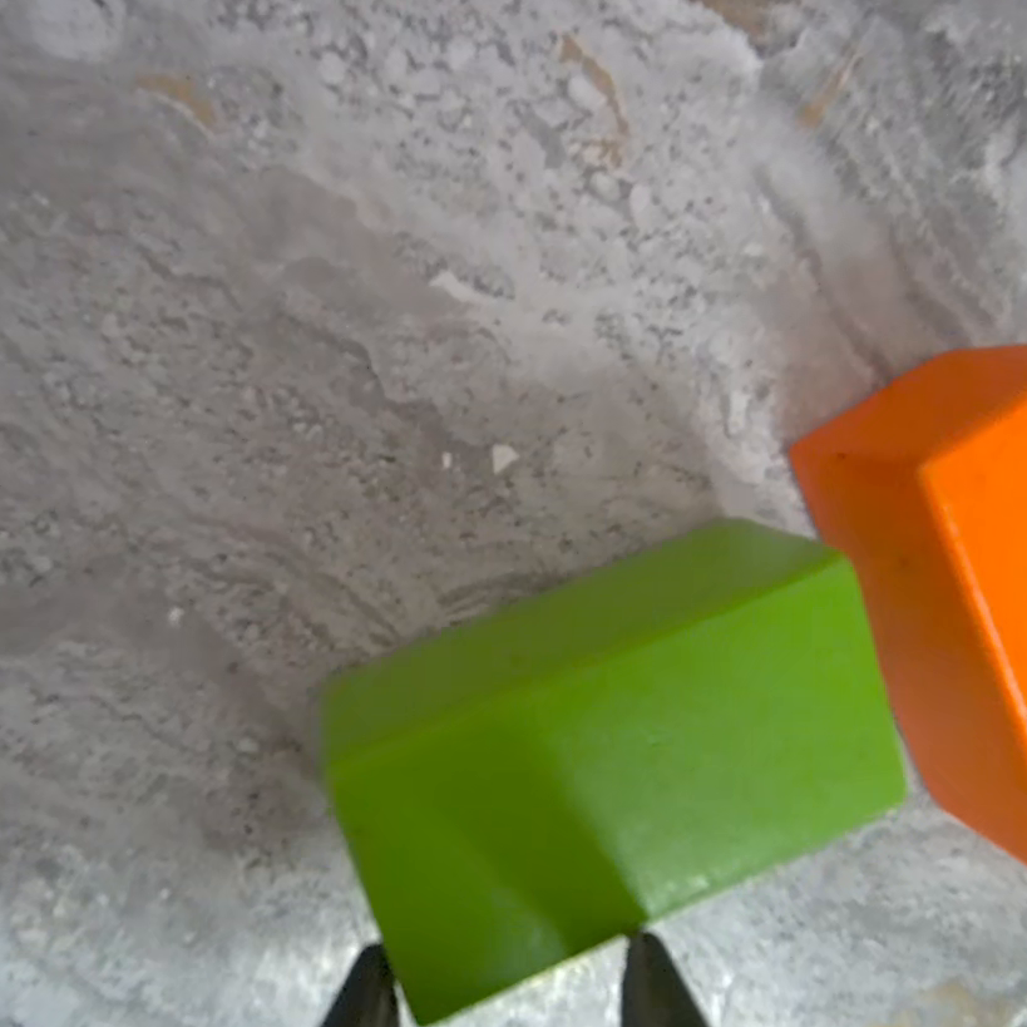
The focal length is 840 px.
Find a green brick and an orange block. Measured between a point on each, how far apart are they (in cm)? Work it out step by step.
Green brick: at (602, 750), depth ≈ 8.8 cm
Orange block: at (987, 484), depth ≈ 9.3 cm
Difference across the image ≈ 5.1 cm
Depth difference = 9.3 - 8.8 = 0.5 cm
Distance = sqrt(difference across the image^2 + depth difference^2) = sqrt(5.1^2 + 0.5^2) = 5.1 cm
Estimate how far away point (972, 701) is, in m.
0.10
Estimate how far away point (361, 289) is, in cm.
10.4
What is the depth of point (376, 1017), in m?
0.08
